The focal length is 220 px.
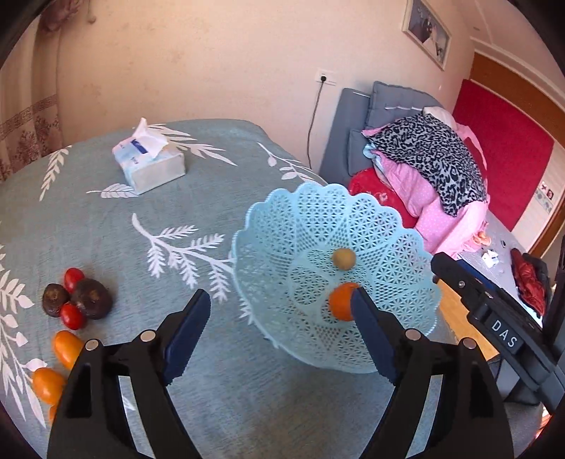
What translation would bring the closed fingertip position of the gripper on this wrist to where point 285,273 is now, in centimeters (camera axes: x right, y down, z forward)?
(0.7, 0.9, 10.4)

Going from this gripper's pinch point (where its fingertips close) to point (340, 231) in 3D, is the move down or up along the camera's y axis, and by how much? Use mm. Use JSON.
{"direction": "up", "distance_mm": 37}

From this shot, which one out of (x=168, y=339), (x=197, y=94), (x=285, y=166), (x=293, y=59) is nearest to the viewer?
(x=168, y=339)

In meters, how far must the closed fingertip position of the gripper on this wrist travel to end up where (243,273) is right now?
0.053

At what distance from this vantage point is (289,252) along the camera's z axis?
25.0 centimetres

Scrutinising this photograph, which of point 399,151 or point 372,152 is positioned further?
point 372,152

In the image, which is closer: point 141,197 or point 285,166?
point 141,197

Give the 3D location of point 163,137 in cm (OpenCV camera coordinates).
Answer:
(-17.3, -14.1, 26.7)

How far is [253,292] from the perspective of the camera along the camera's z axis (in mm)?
172

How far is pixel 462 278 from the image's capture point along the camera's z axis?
0.363ft

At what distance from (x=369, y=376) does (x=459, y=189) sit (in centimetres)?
113.9

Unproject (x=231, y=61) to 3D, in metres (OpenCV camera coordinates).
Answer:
(-0.248, -0.869, 0.830)

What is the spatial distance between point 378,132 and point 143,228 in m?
1.501

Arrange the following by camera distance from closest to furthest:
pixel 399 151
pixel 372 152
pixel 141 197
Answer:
pixel 141 197 < pixel 399 151 < pixel 372 152

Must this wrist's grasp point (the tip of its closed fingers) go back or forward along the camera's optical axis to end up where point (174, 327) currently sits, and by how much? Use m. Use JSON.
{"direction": "back", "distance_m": 0.055}

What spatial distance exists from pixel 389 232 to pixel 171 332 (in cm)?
26.1

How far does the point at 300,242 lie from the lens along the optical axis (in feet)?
0.858

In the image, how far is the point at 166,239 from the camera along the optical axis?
9.15 inches

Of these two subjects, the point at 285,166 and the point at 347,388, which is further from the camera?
the point at 285,166

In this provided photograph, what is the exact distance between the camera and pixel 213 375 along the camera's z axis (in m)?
0.146

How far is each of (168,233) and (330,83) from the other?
4.783ft

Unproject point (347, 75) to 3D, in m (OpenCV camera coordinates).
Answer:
(0.476, -1.109, 1.181)

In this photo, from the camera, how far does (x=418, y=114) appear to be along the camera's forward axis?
1260 millimetres

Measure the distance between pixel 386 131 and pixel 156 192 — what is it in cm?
146.8

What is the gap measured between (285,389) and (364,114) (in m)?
1.653

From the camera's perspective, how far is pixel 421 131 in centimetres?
114.3

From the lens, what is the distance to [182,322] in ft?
0.259
